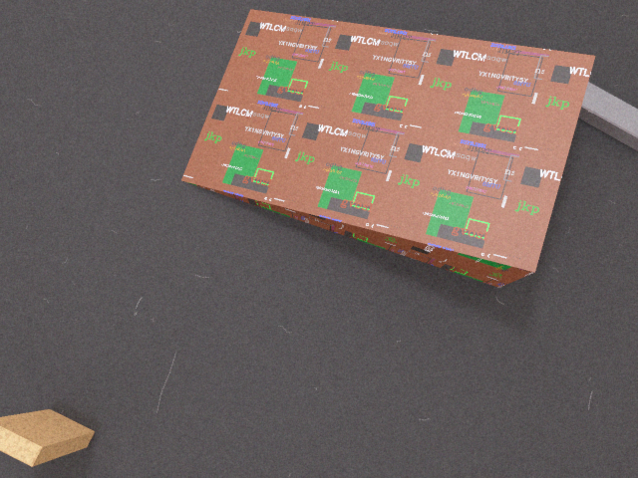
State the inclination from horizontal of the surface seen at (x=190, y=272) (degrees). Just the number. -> 0
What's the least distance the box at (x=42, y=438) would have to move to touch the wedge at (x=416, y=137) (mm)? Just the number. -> 149
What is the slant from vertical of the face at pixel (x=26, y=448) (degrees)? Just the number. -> 89
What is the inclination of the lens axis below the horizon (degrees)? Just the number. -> 79
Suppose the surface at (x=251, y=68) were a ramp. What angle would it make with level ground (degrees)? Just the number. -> 17
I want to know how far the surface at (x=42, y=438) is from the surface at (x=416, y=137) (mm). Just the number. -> 240
